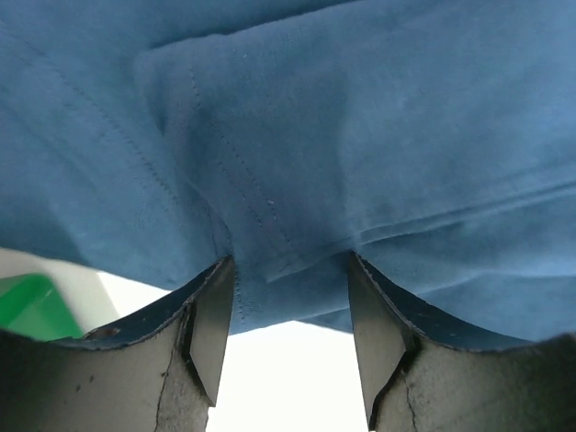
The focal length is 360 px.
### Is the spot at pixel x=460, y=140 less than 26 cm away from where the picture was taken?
yes

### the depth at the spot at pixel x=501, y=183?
11.9 cm

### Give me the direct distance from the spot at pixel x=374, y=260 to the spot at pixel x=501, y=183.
5.4 cm

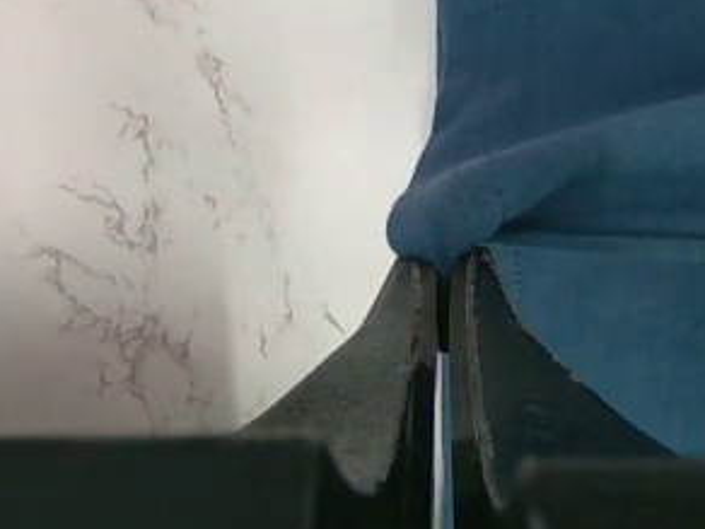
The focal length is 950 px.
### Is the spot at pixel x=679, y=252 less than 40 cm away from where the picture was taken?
yes

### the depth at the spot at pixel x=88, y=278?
27.3 cm

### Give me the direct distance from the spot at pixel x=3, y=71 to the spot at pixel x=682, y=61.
18.6 cm

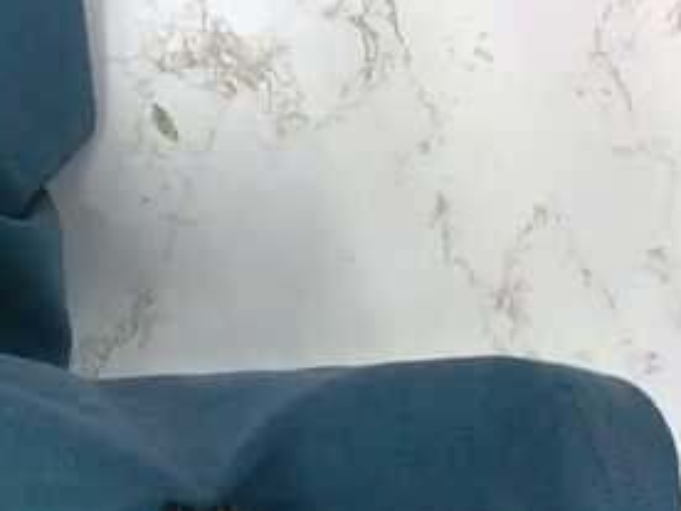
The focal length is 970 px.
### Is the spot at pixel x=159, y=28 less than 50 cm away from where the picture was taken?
yes

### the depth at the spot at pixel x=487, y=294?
31.4 cm

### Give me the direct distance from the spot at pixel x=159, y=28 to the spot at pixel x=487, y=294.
13.4 cm

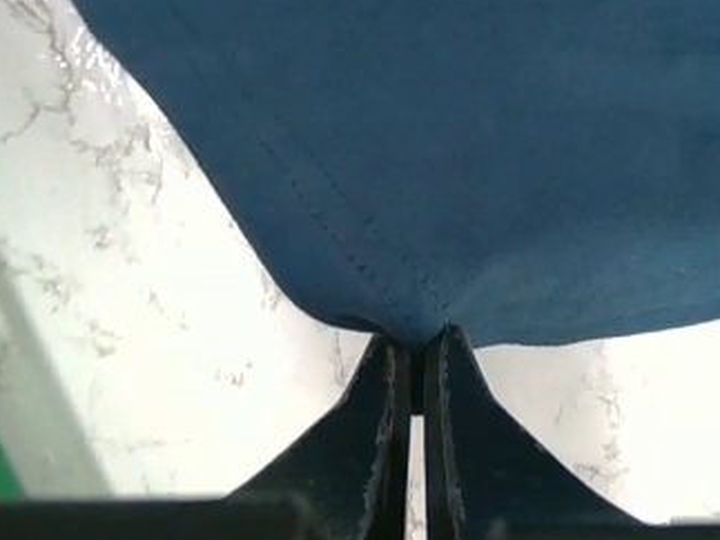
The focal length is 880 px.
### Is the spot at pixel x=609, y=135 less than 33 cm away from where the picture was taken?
yes

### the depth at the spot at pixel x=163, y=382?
26.6 cm

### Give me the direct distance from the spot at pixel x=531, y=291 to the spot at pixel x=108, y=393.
13.0 cm

